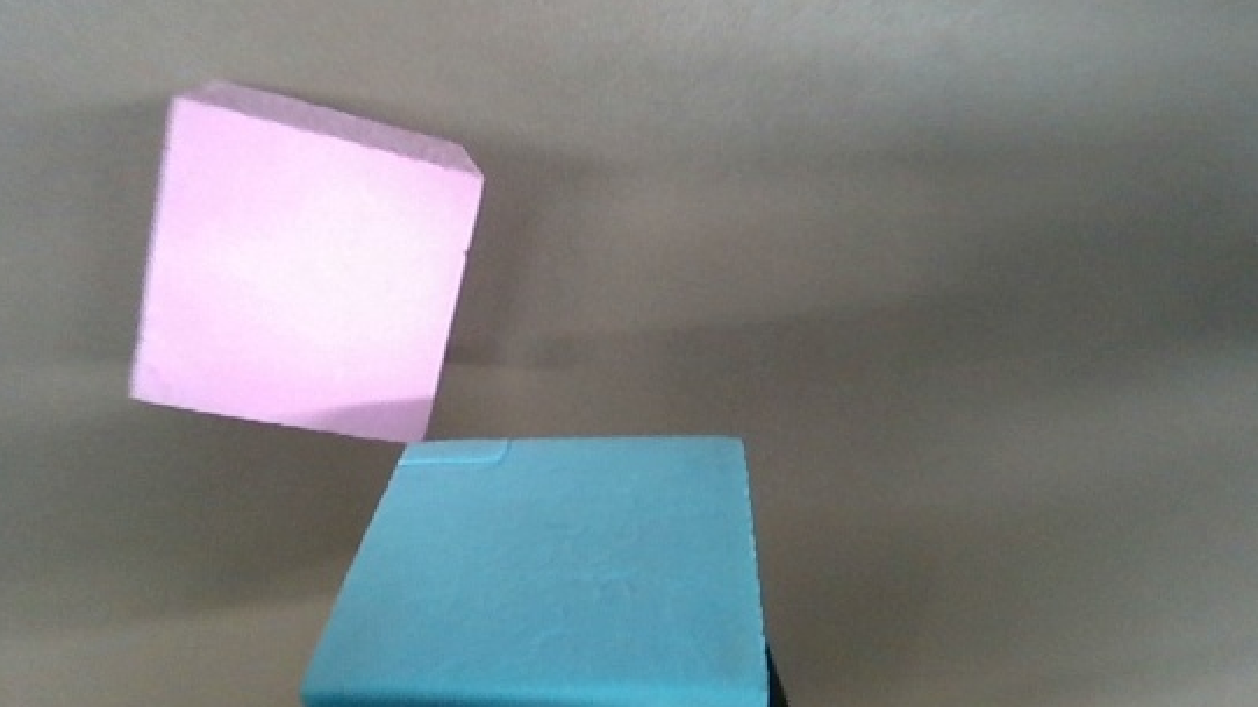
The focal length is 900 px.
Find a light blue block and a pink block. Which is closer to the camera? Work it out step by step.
Light blue block: at (535, 677), depth ≈ 11.7 cm
Pink block: at (315, 229), depth ≈ 17.9 cm
Depths: 11.7 < 17.9
Answer: light blue block
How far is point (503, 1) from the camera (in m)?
0.229
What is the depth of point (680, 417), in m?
0.282
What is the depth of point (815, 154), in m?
0.264
